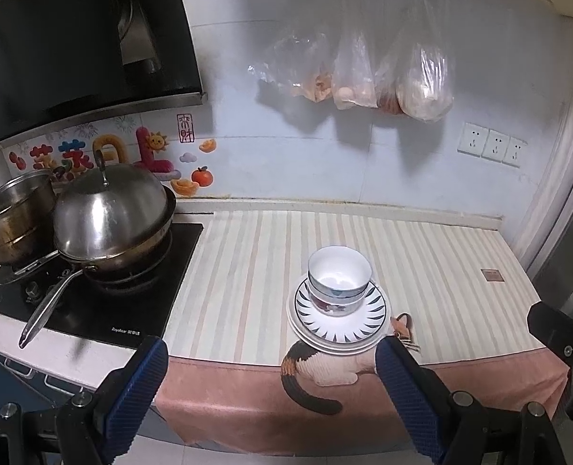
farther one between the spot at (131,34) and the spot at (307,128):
The spot at (307,128)
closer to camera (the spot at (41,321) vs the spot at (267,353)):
The spot at (41,321)
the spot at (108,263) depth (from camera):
479mm
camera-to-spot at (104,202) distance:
475mm
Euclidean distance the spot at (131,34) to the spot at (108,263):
480mm
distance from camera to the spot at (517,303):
593mm
